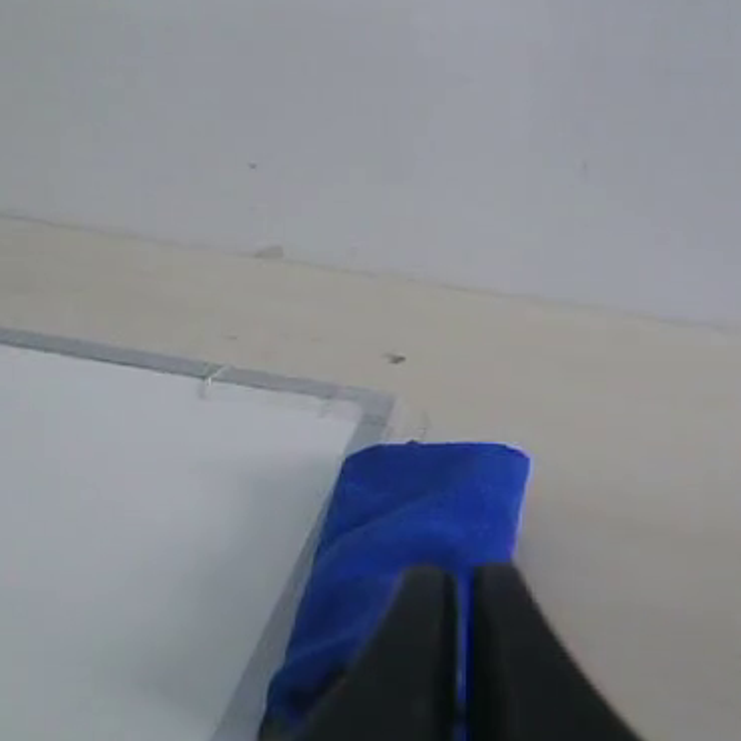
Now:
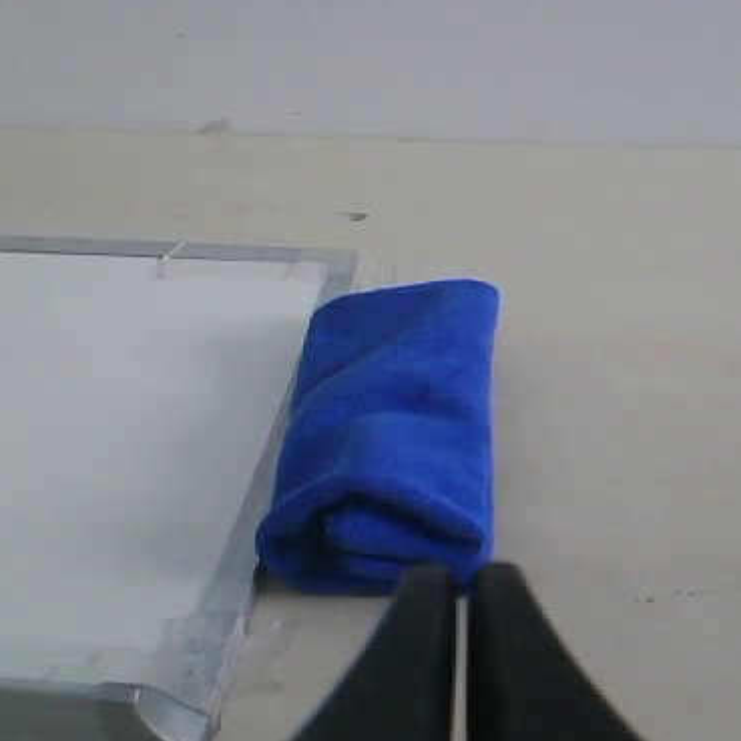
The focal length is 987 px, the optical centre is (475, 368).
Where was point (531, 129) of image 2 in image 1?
[570, 293]
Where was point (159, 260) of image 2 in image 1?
[202, 381]
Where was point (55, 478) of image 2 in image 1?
[75, 598]
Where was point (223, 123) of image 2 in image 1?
[278, 252]
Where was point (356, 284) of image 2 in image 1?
[389, 429]
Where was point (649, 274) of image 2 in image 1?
[674, 452]
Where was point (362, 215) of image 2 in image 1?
[401, 358]
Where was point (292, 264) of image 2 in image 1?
[329, 400]
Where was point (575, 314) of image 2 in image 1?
[599, 485]
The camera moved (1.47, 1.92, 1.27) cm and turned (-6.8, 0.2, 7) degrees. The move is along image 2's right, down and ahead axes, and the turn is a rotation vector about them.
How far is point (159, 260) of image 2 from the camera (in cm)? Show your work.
Match in image 1: (202, 381)
Lens distortion: small
Corrected for the turn = (202, 381) rotated by (6.8, -0.2, -7) degrees = (194, 297)
Disparity in y = 297 − 260 = 37 px
Pixels from centre = 297 − 368 = -71 px
Depth = (focal length × move down − pixels from centre × move ahead) ÷ disparity = (987 × 1.92 − (-71) × 1.27) ÷ 37 = (1895.04 − (-90.17)) ÷ 37 = 1985.21 ÷ 37 = 53.7 cm
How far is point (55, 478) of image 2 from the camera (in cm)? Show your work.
Match in image 1: (75, 598)
Lens distortion: small
Corrected for the turn = (75, 598) rotated by (6.8, -0.2, -7) degrees = (104, 524)
Disparity in x = 104 − 55 = 49 px
Pixels from centre = 104 − 475 = -371 px
Depth = (focal length × move right − pixels from centre × move ahead) ÷ disparity = (987 × 1.47 − (-371) × 1.27) ÷ 49 = (1450.89 − (-471.17)) ÷ 49 = 1922.06 ÷ 49 = 39.2 cm
